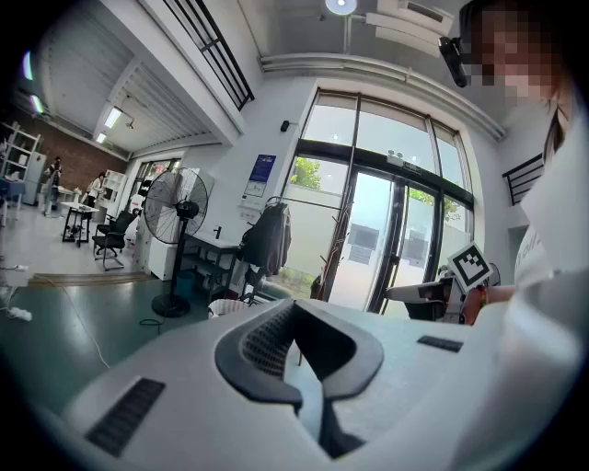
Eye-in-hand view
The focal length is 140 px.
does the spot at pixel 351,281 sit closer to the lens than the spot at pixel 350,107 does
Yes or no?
Yes.

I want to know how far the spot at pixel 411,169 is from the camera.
About 1.74 m.

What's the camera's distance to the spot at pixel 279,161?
Somewhere near 1.87 m.

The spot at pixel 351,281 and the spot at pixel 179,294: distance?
About 2.23 m.

